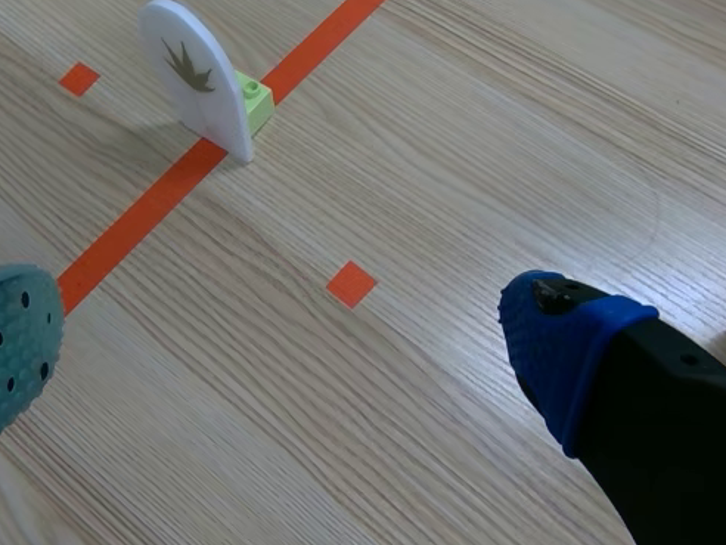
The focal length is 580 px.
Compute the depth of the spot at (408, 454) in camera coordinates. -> It's roughly 0.277 metres from the lens.
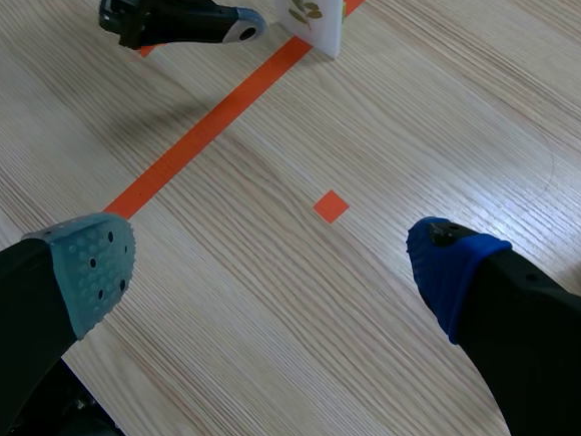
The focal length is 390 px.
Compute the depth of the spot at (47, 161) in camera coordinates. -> It's roughly 0.321 metres from the lens.
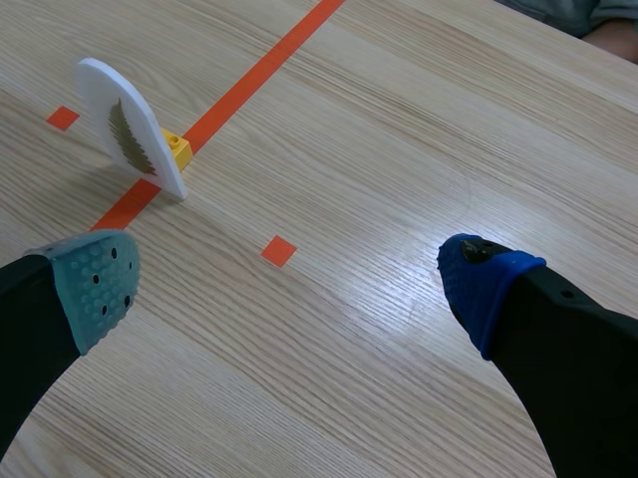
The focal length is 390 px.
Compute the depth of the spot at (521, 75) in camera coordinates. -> It's roughly 0.411 metres from the lens.
